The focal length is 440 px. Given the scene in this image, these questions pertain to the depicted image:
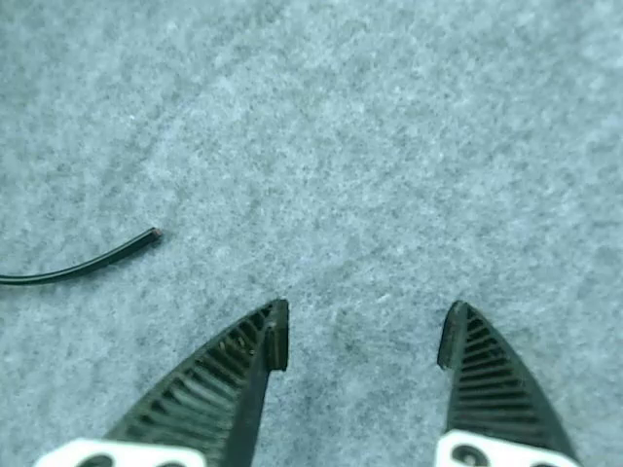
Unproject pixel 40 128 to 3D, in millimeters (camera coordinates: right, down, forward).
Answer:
(-101, -38, 158)

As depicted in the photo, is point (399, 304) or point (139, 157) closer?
point (399, 304)

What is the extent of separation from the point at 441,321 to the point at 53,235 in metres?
0.134

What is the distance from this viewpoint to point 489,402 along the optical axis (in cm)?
8.7

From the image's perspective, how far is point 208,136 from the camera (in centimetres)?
14.4

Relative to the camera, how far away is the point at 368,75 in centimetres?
13.5

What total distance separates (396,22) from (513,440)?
0.116 m

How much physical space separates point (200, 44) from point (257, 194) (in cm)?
5.5

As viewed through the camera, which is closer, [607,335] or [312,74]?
[607,335]

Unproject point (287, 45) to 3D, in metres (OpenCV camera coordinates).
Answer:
(-0.011, -0.060, 0.141)

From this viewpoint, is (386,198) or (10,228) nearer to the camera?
(386,198)

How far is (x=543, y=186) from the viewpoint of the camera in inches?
4.79

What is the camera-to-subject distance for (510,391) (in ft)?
0.292

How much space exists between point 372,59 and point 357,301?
0.074m

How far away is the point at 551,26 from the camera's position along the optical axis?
124 millimetres

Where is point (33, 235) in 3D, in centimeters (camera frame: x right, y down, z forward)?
(-10.2, 0.1, 15.6)

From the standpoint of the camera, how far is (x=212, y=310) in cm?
13.9

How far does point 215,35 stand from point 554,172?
0.372 feet

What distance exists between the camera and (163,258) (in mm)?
144

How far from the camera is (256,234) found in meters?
0.138

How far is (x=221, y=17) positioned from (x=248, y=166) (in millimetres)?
52
